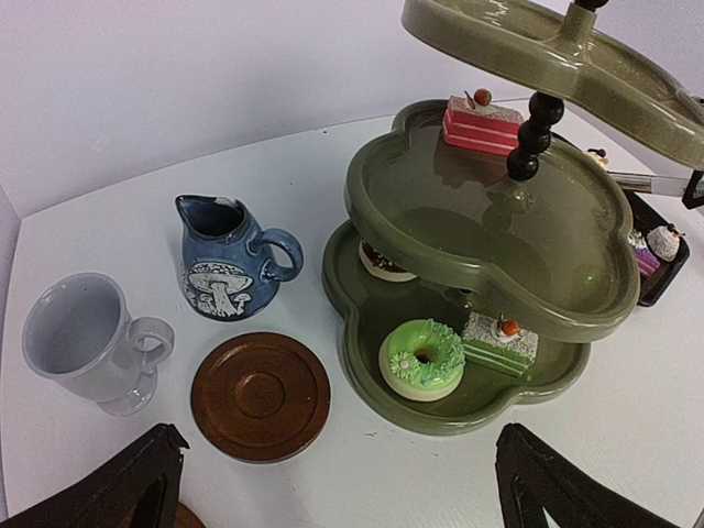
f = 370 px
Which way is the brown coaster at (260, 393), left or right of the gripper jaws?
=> left
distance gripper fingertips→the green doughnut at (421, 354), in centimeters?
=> 21
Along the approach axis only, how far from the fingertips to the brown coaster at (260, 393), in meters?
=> 0.14
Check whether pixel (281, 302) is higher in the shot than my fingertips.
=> yes
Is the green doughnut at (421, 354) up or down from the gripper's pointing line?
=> down
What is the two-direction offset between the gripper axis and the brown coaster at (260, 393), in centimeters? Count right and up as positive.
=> (-6, -13)
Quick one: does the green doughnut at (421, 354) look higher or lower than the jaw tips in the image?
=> higher
